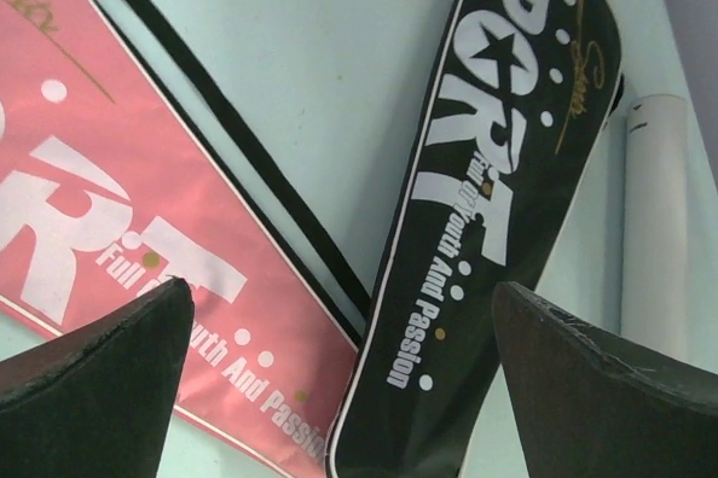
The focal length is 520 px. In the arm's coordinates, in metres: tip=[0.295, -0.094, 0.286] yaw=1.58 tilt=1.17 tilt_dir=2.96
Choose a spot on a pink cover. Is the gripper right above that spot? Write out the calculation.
Pink cover: at (12, 167)
Spot straight below the gripper: (198, 330)
Error right in the picture ≈ -0.127 m
Error up in the picture ≈ 0.103 m
Picture right, in the arm's axes = (cos(yaw), sin(yaw)) = (cos(1.58), sin(1.58)) = (-0.009, 1.000)
Picture up, in the arm's axes = (-sin(yaw), cos(yaw)) = (-1.000, -0.009)
Move = error right × picture right + error up × picture up = -0.127 × (-0.009, 1.000) + 0.103 × (-1.000, -0.009) = (-0.102, -0.128) m
Goal = tip + move = (0.295, -0.094) + (-0.102, -0.128) = (0.193, -0.222) m
Distance to move = √((-0.102)² + (-0.128)²) = 0.164 m
Lined up (within 0.02 m)? 0.164 ≥ 0.02, so no
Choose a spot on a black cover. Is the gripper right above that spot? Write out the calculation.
Black cover: at (490, 203)
Spot straight below the gripper: (198, 330)
Error right in the picture ≈ 0.241 m
Error up in the picture ≈ 0.115 m
Picture right, in the arm's axes = (cos(yaw), sin(yaw)) = (cos(1.58), sin(1.58)) = (-0.009, 1.000)
Picture up, in the arm's axes = (-sin(yaw), cos(yaw)) = (-1.000, -0.009)
Move = error right × picture right + error up × picture up = 0.241 × (-0.009, 1.000) + 0.115 × (-1.000, -0.009) = (-0.117, 0.240) m
Goal = tip + move = (0.295, -0.094) + (-0.117, 0.240) = (0.178, 0.146) m
Distance to move = √((-0.117)² + 0.240²) = 0.267 m
Lined up (within 0.02 m)? 0.267 ≥ 0.02, so no
